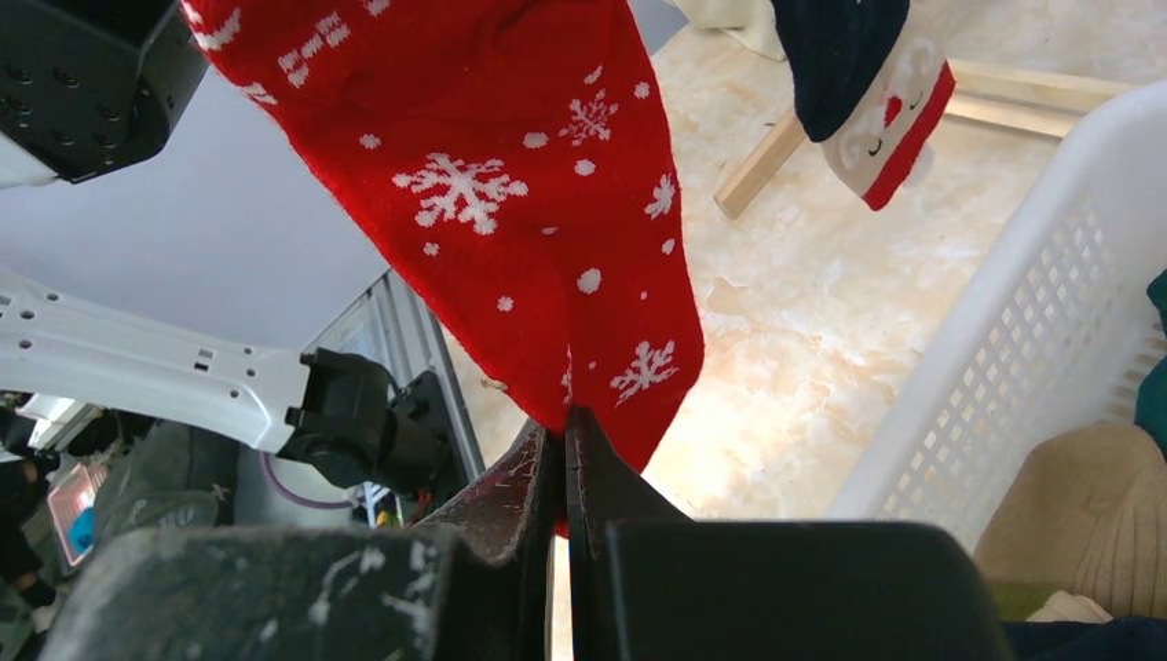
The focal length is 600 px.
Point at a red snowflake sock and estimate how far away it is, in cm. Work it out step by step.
Pixel: (525, 207)
Edge pixels: (385, 259), (639, 34)
Apparent size = sqrt((639 - 385)^2 + (259 - 34)^2) = 339 px
True size: about 7.4 cm
Distance from the camera = focal length * true size / apparent size = 600 * 7.4 / 339 = 13.1 cm
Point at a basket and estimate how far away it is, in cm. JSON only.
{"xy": [1019, 316], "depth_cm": 25.1}
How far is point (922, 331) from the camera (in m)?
0.354
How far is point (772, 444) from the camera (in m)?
0.376
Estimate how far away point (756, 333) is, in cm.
41.9
